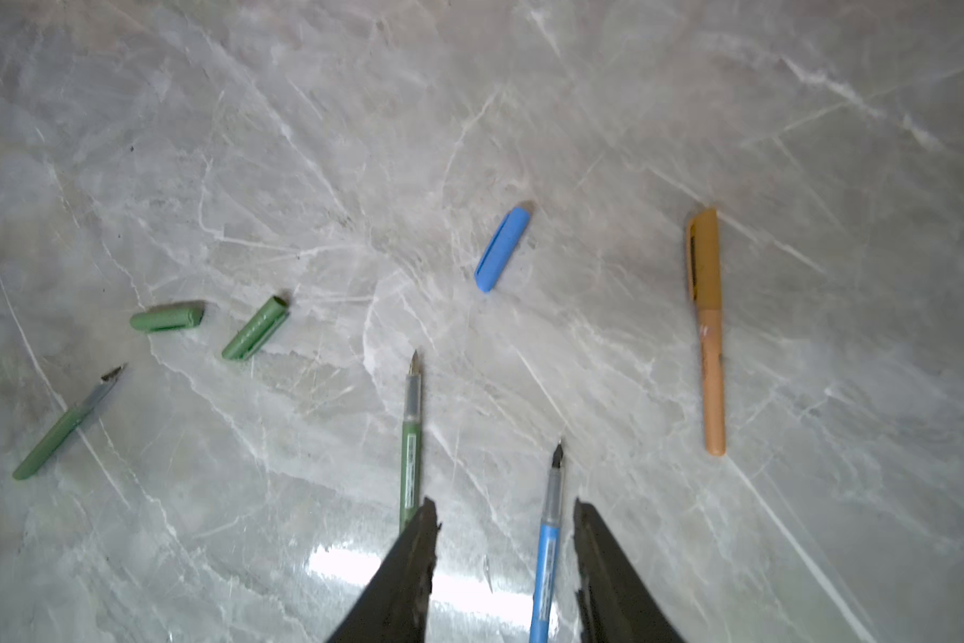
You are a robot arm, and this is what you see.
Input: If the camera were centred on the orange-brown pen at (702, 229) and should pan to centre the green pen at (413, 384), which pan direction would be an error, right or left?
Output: Right
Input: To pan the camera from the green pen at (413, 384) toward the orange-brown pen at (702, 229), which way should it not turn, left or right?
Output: Left
